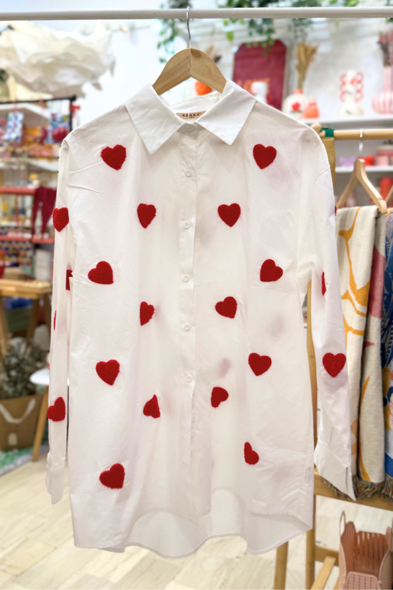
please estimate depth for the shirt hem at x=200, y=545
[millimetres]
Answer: Its depth is about 1172 millimetres.
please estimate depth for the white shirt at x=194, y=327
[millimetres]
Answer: Its depth is about 1146 millimetres.
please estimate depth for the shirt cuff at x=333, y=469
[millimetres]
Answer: Its depth is about 1112 millimetres.
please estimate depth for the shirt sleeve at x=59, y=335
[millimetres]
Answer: Its depth is about 1129 millimetres.
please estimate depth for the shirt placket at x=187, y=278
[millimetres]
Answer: Its depth is about 1133 millimetres.
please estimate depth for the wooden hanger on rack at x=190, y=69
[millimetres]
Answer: Its depth is about 1102 millimetres.
